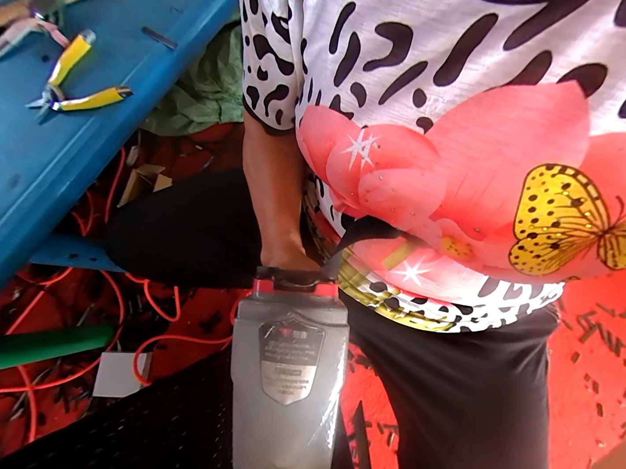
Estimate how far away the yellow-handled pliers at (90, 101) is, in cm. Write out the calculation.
Edge pixels: (25, 105), (132, 92)
Actual size across the view: about 14.2 cm
Size in pixels = sqrt((132 - 25)^2 + (105 - 92)^2) = 108 px
Focal length: about 270 px
Depth = focal length * actual size / size in pixels = 270 * 14.2 / 108 = 35.5 cm
